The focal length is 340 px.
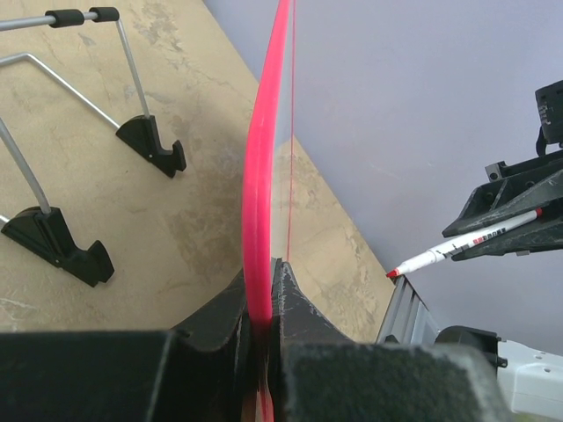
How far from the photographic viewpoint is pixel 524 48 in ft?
1.66

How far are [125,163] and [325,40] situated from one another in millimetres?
456

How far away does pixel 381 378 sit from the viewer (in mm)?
35

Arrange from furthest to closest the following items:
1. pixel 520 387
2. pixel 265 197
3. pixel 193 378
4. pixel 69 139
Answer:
pixel 520 387
pixel 69 139
pixel 265 197
pixel 193 378

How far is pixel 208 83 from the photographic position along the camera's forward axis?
532 millimetres

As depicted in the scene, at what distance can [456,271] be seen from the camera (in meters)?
0.66

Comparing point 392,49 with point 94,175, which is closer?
point 94,175

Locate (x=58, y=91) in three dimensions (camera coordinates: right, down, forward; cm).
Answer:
(-21.8, -11.6, 32.3)

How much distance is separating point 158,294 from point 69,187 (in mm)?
116

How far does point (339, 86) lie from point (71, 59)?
43.6cm

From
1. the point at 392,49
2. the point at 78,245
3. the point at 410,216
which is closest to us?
the point at 78,245

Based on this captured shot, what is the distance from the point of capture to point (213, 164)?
441 mm

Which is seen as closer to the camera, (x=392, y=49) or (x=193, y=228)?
(x=193, y=228)

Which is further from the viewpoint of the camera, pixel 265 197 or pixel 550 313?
pixel 550 313

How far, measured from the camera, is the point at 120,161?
1.101ft

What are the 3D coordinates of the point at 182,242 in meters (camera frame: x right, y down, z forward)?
(-0.105, 0.028, 0.342)

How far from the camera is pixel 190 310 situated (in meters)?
0.31

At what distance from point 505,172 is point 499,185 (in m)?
0.02

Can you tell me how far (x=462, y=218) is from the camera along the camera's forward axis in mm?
248

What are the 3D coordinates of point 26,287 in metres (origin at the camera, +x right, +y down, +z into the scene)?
(-0.175, 0.050, 0.228)

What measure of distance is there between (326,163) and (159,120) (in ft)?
1.21

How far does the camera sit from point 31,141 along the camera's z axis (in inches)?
11.04

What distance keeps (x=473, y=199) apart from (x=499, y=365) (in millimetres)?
201
